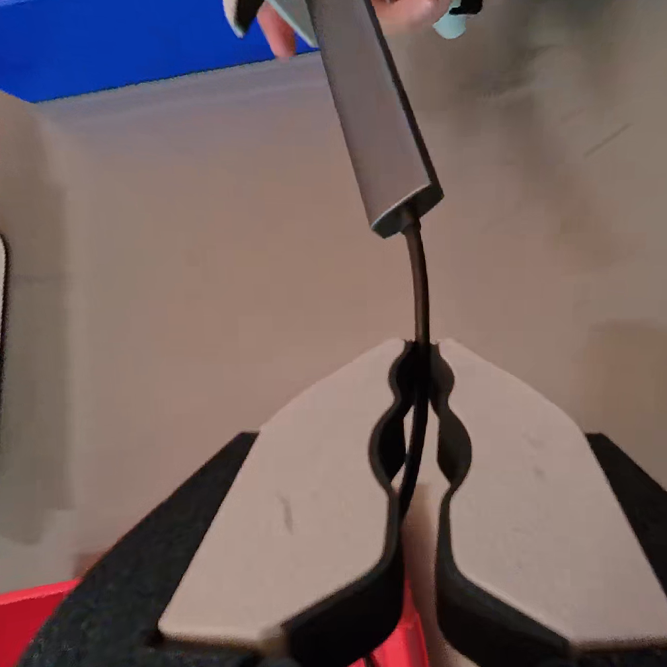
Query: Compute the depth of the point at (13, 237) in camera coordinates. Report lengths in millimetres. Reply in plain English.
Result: The distance from the camera to the point at (13, 237) is 503 mm.
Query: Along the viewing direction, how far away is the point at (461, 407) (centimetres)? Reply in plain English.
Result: The camera sees the point at (461, 407) at a depth of 9.7 cm.
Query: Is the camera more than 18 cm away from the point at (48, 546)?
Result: Yes.
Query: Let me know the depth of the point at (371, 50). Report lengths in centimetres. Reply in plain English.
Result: The distance from the camera to the point at (371, 50) is 16.7 cm.
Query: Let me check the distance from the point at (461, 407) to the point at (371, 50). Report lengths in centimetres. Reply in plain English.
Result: distance from the point at (461, 407) to the point at (371, 50) is roughly 11.9 cm
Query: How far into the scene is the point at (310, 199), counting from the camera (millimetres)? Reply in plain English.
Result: The distance from the camera to the point at (310, 199) is 399 mm.
